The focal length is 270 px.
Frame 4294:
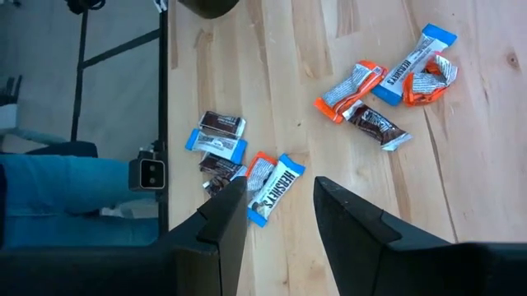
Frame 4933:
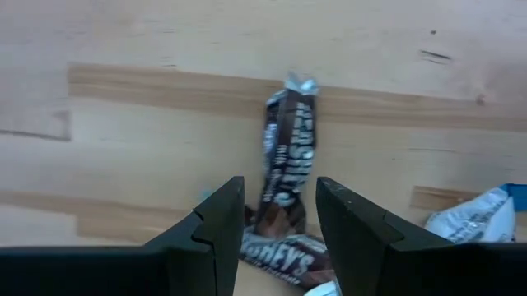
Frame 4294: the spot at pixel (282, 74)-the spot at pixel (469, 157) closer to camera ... spot at pixel (469, 157)
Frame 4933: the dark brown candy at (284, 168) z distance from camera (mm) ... 121
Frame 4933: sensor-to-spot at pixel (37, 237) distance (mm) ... 160
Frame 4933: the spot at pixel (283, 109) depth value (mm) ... 122
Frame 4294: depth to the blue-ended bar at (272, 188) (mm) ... 328
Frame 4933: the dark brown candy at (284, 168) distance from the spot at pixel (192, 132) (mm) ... 51
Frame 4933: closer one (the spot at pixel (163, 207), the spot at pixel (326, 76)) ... spot at pixel (326, 76)
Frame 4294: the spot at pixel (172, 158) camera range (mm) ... 426
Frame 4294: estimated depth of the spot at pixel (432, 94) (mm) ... 271
